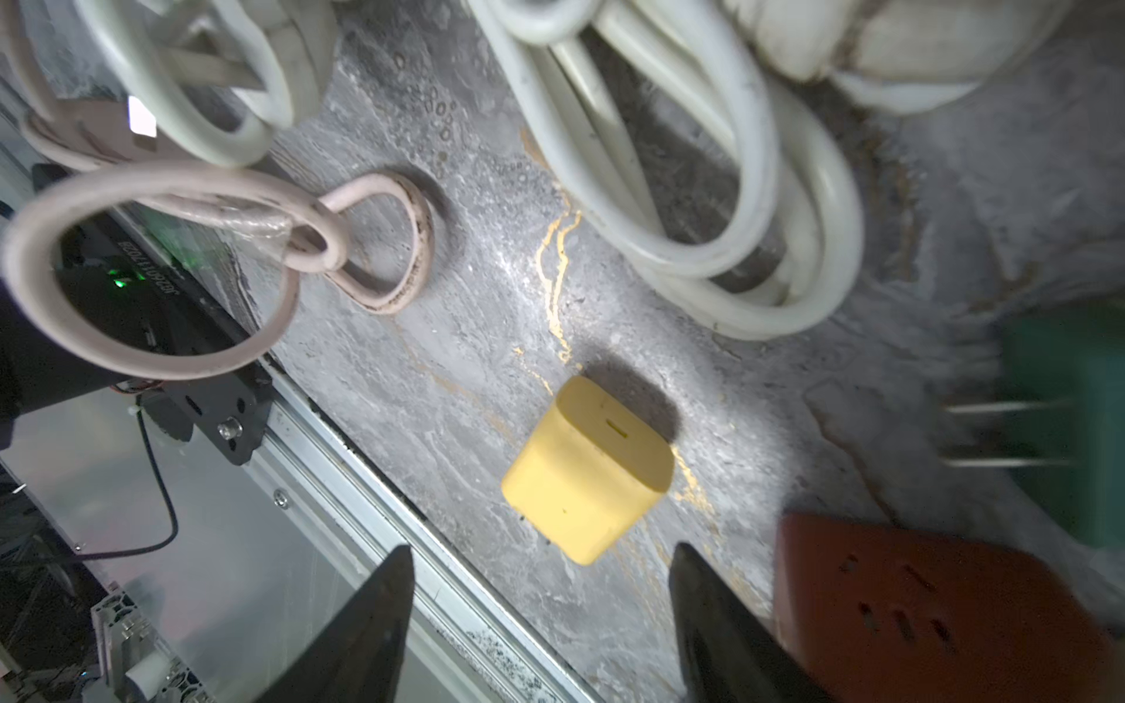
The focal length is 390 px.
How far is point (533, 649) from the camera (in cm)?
19.1
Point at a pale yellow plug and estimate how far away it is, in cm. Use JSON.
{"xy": [587, 477], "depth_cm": 11.7}
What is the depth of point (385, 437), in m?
0.193
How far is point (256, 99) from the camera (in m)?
0.094
